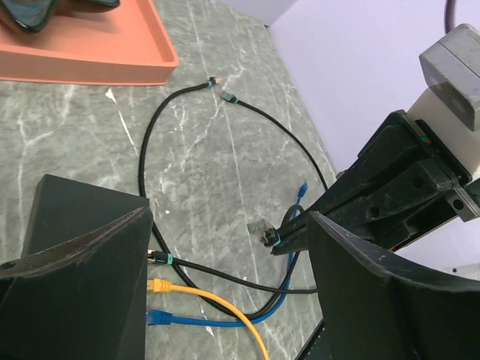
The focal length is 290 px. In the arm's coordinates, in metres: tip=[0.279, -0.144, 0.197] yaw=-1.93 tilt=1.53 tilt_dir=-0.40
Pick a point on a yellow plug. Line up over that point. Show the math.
Yellow plug: at (155, 285)
Spot straight below the gripper: (90, 289)
Offset right in the picture ≈ 0.054 m
Offset up in the picture ≈ 0.013 m
Picture right, in the arm's axes = (cos(yaw), sin(yaw)) = (cos(-1.93), sin(-1.93)) = (-0.352, -0.936)
Picture up, in the arm's axes = (-sin(yaw), cos(yaw)) = (0.936, -0.352)
Move = offset right × picture right + offset up × picture up = 0.054 × (-0.352, -0.936) + 0.013 × (0.936, -0.352) = (-0.007, -0.055) m
Target = tip + move = (0.279, -0.144) + (-0.007, -0.055) = (0.272, -0.199) m
Length of the move = √((-0.007)² + (-0.055)²) = 0.055 m
Lined up before moving (within 0.02 m)? 0.055 ≥ 0.02, so no
